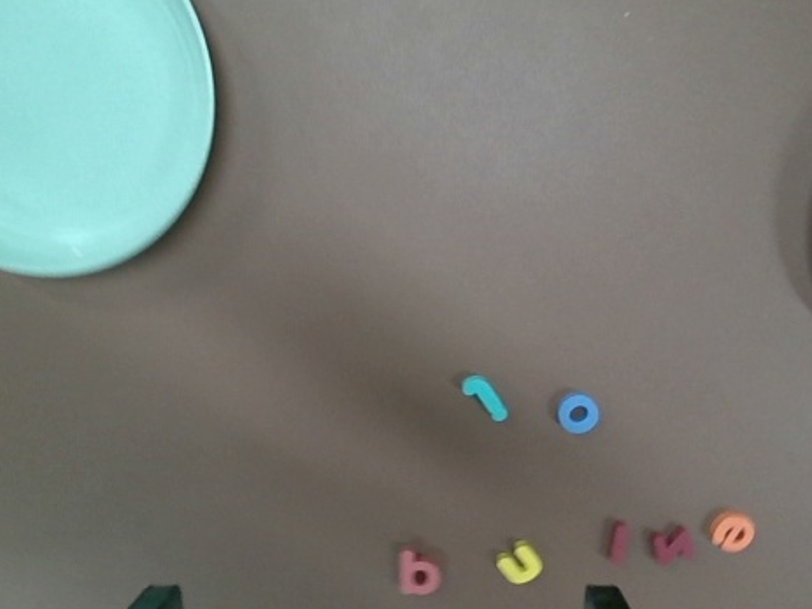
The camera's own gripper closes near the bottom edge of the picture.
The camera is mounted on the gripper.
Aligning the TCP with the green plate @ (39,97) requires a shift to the left.
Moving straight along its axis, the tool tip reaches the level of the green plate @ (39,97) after 22.8 centimetres.
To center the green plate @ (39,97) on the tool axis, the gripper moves 20.7 centimetres left and 18.0 centimetres up.
